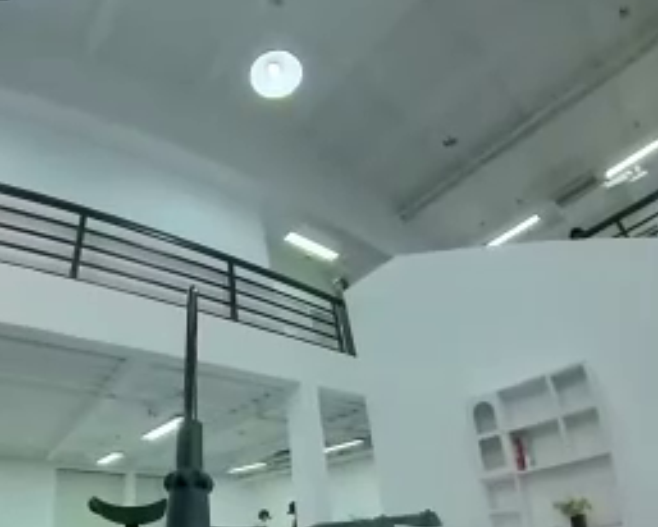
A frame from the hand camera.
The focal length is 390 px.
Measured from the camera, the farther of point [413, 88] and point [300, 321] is point [413, 88].
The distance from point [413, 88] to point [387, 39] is 0.8 m.
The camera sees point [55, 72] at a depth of 3.3 m.
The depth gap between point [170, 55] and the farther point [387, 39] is 0.7 m.
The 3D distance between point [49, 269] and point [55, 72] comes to 2.3 m.
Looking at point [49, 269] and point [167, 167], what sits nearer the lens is point [49, 269].
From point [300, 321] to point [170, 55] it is 3.4 m.
